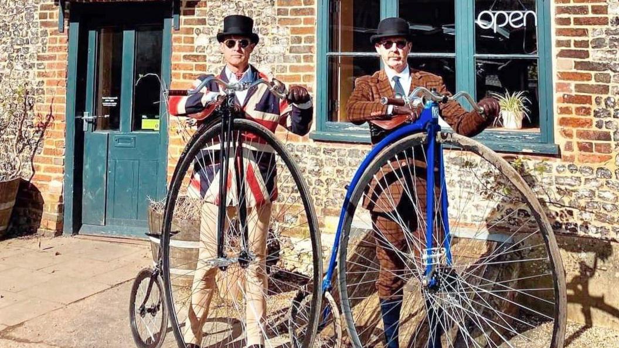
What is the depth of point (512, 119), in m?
4.180
